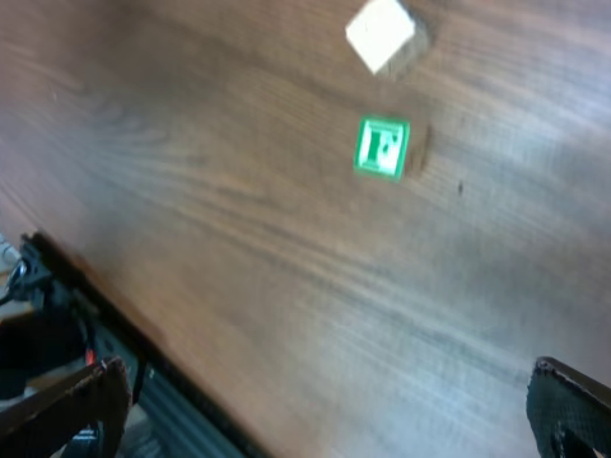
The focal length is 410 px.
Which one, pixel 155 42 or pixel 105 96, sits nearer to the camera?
pixel 155 42

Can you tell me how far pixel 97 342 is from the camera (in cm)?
43.5

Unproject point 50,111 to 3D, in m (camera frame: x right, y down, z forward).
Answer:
(-0.282, -0.131, 0.469)

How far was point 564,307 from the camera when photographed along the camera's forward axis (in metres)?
0.208

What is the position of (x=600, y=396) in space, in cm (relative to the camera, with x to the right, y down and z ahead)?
(5.2, 3.0, 7.0)

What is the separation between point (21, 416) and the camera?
67 millimetres

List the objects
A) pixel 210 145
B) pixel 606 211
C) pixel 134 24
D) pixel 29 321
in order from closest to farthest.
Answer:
pixel 606 211
pixel 210 145
pixel 134 24
pixel 29 321

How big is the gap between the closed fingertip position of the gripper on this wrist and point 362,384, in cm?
21.0

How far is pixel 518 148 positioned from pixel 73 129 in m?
0.434

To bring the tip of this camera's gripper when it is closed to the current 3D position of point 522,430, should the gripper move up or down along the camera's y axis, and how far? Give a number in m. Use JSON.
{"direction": "down", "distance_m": 0.082}

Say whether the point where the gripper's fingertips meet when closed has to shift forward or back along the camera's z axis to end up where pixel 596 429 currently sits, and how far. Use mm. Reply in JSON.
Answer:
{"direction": "back", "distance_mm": 25}

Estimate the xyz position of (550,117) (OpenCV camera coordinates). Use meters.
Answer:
(0.123, -0.056, 0.200)

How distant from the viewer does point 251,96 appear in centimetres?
30.5

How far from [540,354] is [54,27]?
1.736 feet

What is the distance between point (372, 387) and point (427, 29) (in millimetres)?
230

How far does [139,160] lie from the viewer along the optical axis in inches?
15.42

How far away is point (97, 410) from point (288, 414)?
0.274m

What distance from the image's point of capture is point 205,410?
37.7cm

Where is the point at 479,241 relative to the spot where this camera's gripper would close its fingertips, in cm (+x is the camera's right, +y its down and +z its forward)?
(9.4, -2.8, 13.3)

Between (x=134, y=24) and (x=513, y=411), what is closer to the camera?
(x=513, y=411)

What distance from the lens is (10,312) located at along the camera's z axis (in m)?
0.410

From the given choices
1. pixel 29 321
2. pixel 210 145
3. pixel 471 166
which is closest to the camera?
pixel 471 166

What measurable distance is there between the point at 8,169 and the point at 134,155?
272 mm

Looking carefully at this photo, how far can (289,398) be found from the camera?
0.329 metres

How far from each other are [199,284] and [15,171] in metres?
0.344

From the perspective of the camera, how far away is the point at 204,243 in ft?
1.177
